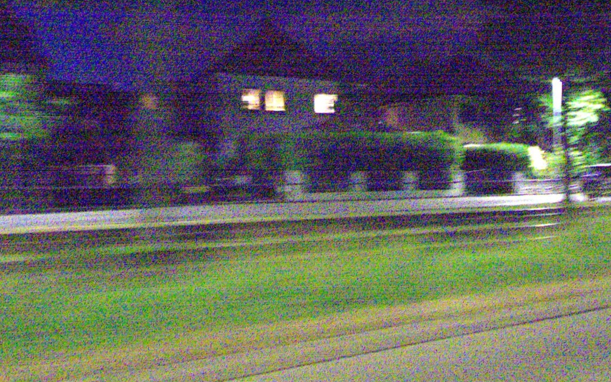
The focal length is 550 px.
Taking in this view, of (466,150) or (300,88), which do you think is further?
(300,88)

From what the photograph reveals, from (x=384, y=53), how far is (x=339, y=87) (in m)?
20.9

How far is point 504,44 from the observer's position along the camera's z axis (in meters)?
20.2

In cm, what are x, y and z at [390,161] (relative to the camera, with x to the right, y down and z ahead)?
(379, -128, 2457)

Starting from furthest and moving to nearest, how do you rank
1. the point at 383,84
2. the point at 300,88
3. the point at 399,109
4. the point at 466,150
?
the point at 383,84 > the point at 399,109 > the point at 300,88 > the point at 466,150

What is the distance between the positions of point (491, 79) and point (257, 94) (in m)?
16.5

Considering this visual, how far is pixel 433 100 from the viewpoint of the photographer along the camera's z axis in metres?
40.1

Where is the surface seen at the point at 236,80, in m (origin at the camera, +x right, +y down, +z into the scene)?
(-3.91, -6.08, 32.02)

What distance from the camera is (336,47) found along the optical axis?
5483cm

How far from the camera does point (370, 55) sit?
49.0 meters

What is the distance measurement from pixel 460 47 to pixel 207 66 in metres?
22.8

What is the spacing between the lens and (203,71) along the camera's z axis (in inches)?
1228

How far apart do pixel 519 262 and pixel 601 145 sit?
31.7 meters

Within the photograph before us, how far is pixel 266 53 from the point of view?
34.1 metres

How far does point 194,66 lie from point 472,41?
1789 cm

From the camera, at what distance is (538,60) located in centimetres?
2018

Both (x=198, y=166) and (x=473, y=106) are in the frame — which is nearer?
(x=198, y=166)

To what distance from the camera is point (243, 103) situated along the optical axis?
1270 inches

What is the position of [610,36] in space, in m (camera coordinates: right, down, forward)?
(11.40, -5.52, 19.47)

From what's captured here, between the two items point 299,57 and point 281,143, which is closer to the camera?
point 281,143

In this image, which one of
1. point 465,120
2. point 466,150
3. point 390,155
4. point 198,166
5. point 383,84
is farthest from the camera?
point 383,84

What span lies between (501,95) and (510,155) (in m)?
9.54

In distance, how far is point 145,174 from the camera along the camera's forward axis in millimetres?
9232
